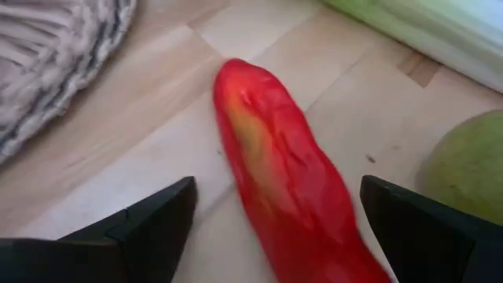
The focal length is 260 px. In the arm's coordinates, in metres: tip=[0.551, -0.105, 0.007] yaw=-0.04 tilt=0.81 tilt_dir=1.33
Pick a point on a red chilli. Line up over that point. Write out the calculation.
Red chilli: pixel (274, 181)
Spot straight below the gripper: (277, 188)
Error right in the image ≈ -0.008 m
Error up in the image ≈ -0.003 m
Image right, in the arm's axes = (cos(yaw), sin(yaw)) = (cos(-0.04), sin(-0.04)) = (0.999, -0.040)
Image up, in the arm's axes = (-sin(yaw), cos(yaw)) = (0.040, 0.999)
Move = error right × image right + error up × image up = -0.008 × (0.999, -0.040) + (-0.003) × (0.040, 0.999) = (-0.008, -0.003) m
Goal = tip + move = (0.551, -0.105) + (-0.008, -0.003) = (0.543, -0.108) m
Length of the move = √((-0.008)² + (-0.003)²) = 0.009 m
Lined up before moving (within 0.02 m)? 0.009 < 0.02, so yes
